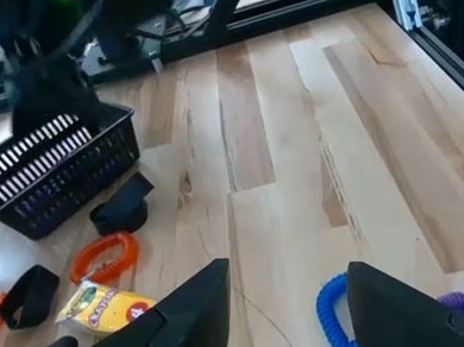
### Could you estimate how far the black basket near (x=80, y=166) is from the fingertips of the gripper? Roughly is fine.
Right now, the black basket near (x=80, y=166) is 30 centimetres from the gripper tips.

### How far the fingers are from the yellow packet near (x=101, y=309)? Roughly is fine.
The Euclidean distance from the gripper fingertips to the yellow packet near (x=101, y=309) is 19 centimetres.

